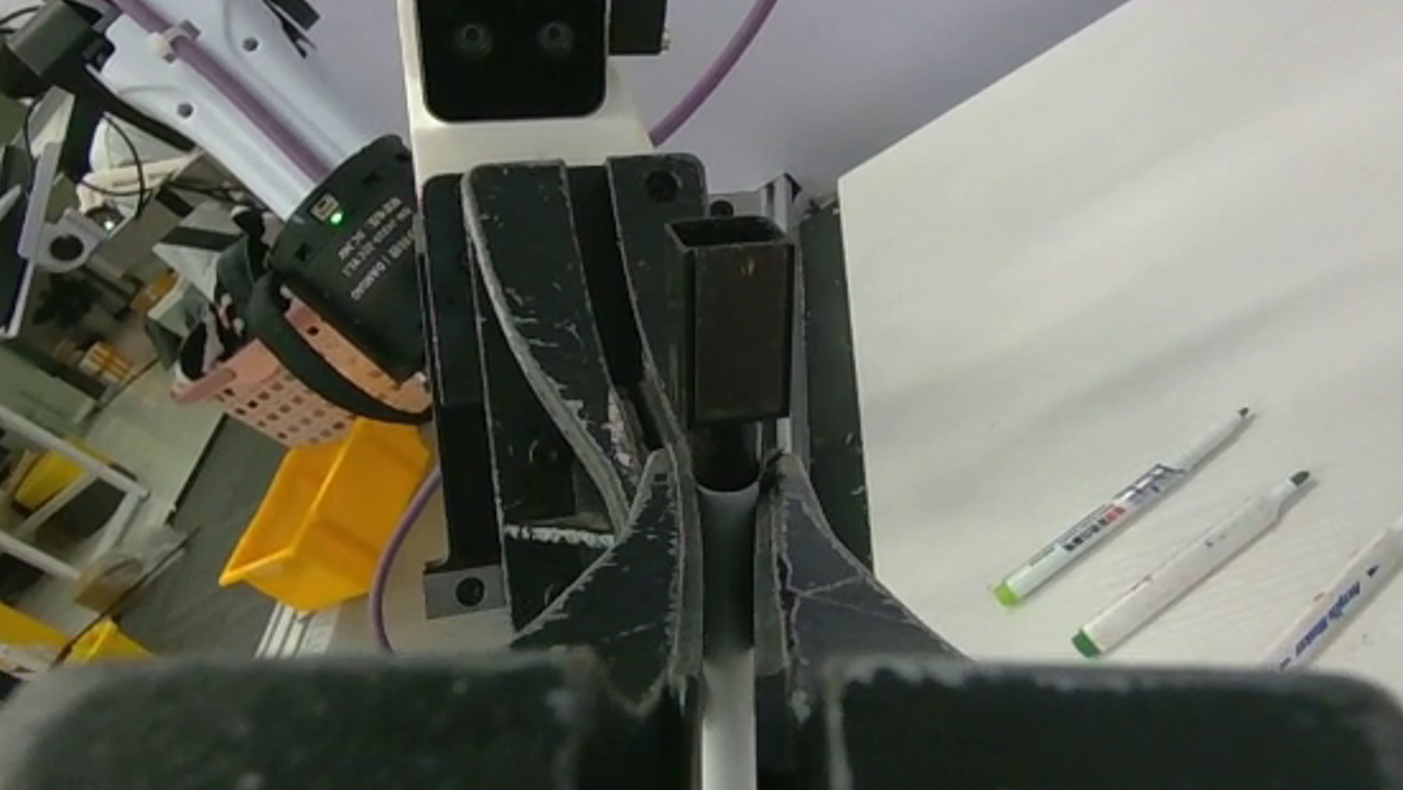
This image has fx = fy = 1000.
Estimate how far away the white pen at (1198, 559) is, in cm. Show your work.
Physical size: about 11.0 cm
Opposite edges: (1081, 649), (1308, 476)
Apparent size = sqrt((1308 - 1081)^2 + (649 - 476)^2) = 285 px
Distance = focal length * physical size / apparent size = 1000 * 11.0 / 285 = 38.6 cm
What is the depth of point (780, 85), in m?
0.76
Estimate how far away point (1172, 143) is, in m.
0.55
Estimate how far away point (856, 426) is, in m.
0.58
